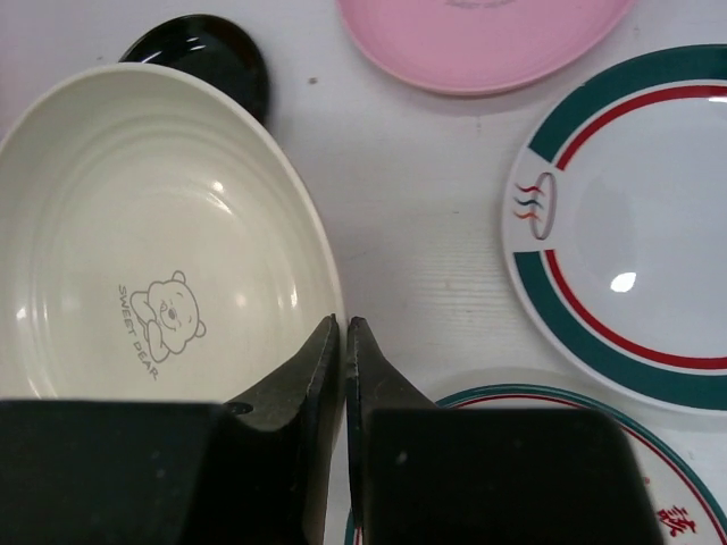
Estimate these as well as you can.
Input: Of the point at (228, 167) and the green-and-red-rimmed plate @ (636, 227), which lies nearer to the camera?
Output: The point at (228, 167)
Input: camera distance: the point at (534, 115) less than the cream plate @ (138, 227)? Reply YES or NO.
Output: NO
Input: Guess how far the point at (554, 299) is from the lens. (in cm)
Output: About 25.2 centimeters
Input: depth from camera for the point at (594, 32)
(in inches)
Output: About 10.9 inches
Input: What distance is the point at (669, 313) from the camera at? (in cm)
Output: About 24.4 centimeters
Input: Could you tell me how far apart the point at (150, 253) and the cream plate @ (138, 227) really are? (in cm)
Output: About 1.3 centimeters
